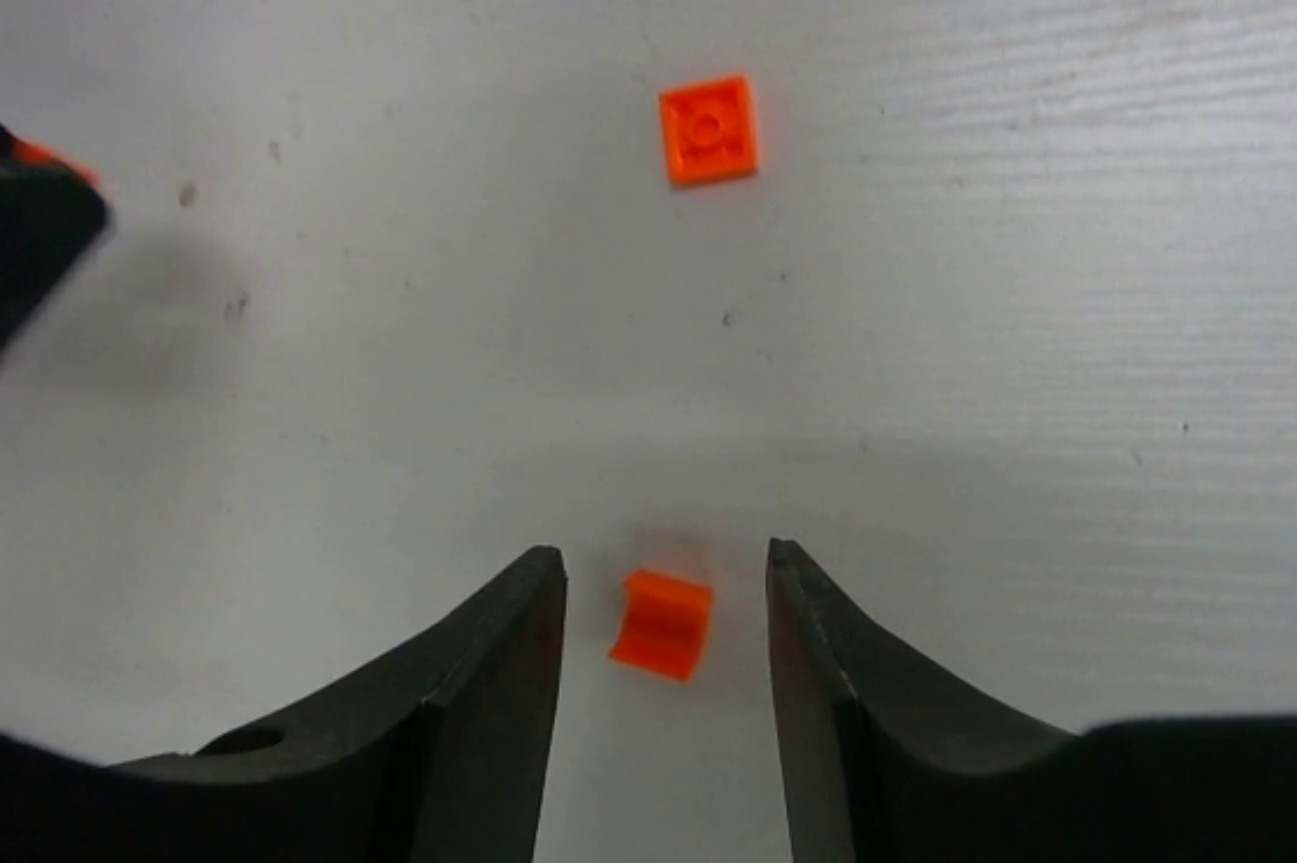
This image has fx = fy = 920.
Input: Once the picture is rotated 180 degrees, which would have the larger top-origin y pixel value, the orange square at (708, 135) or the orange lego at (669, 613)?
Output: the orange square
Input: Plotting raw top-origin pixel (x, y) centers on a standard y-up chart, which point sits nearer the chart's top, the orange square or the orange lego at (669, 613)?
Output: the orange lego
